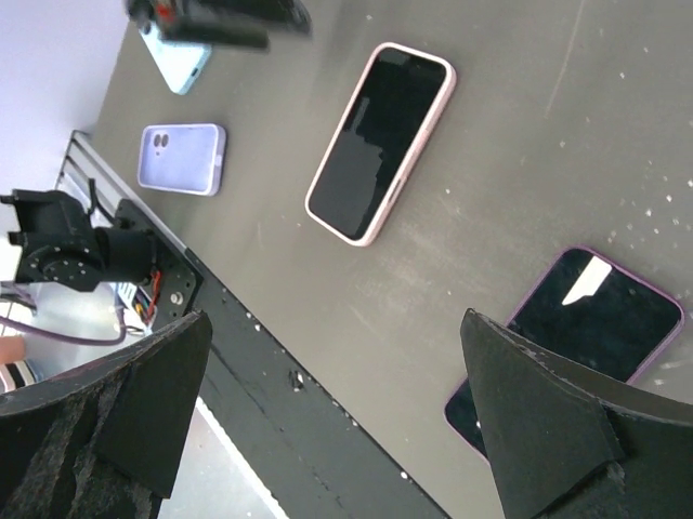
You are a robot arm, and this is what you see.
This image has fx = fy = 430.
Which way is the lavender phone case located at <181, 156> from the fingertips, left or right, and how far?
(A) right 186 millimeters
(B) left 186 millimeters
B
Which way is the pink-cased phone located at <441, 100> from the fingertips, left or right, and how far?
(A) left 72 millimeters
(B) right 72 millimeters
B
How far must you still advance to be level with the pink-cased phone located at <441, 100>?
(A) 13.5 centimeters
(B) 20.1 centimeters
B
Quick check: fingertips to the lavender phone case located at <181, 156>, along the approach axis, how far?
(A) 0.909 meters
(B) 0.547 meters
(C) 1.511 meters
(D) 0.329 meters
D
